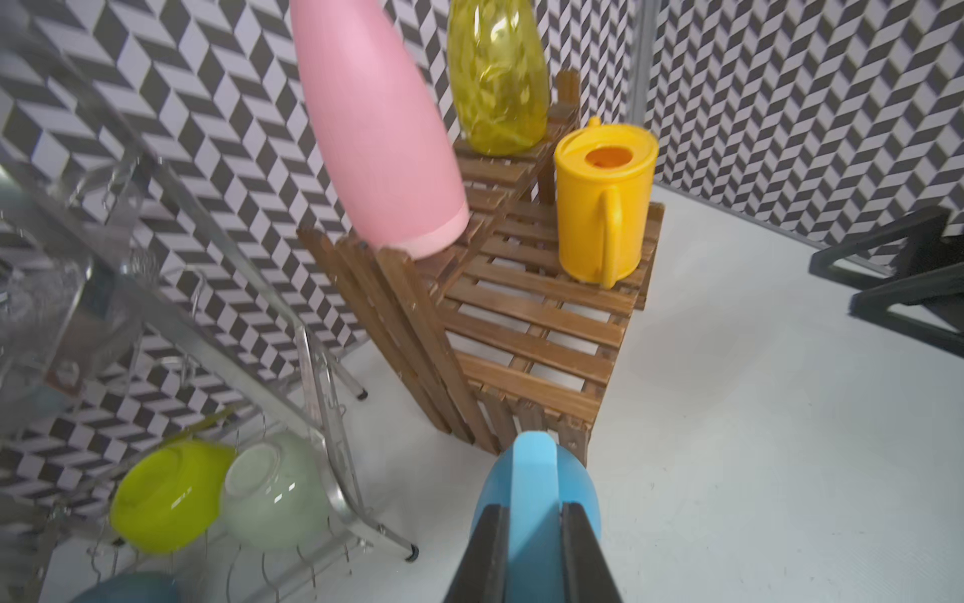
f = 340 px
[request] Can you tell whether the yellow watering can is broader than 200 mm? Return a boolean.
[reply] false
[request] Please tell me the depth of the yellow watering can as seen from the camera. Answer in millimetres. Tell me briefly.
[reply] 310 mm.
